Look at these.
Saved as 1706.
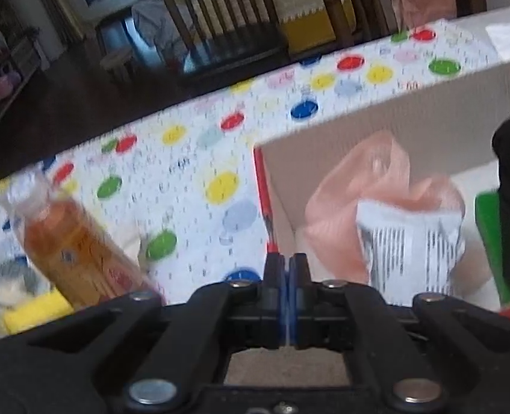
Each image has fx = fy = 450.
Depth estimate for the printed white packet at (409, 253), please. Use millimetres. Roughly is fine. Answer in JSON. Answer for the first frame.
{"estimate_mm": 269}
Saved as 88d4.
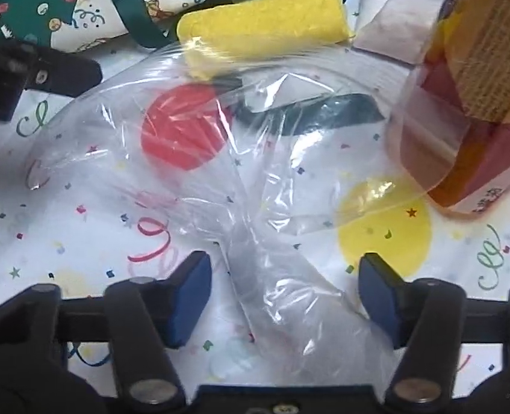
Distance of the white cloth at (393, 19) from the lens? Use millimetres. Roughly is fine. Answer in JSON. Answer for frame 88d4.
{"estimate_mm": 202}
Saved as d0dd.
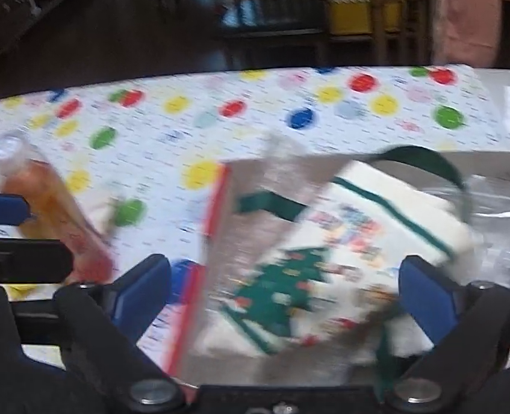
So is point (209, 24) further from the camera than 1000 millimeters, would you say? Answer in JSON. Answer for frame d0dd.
{"estimate": true}
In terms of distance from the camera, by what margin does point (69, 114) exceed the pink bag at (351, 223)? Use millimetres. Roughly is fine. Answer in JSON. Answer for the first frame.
{"estimate_mm": 2624}
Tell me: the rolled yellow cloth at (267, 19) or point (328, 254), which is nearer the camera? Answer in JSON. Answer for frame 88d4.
{"estimate": "point (328, 254)"}
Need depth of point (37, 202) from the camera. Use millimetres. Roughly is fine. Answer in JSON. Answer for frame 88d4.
{"estimate_mm": 188}
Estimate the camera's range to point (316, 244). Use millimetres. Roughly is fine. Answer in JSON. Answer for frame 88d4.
{"estimate_mm": 178}
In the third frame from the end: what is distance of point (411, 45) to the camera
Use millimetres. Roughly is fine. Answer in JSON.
{"estimate_mm": 595}
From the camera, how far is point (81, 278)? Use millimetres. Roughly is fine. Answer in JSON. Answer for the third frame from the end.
{"estimate_mm": 331}
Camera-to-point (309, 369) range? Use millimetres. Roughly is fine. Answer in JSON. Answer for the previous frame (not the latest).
{"estimate_mm": 154}
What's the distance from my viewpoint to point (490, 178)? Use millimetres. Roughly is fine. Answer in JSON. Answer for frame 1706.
{"estimate_mm": 377}
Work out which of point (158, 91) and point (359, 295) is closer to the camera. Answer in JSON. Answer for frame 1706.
{"estimate": "point (359, 295)"}
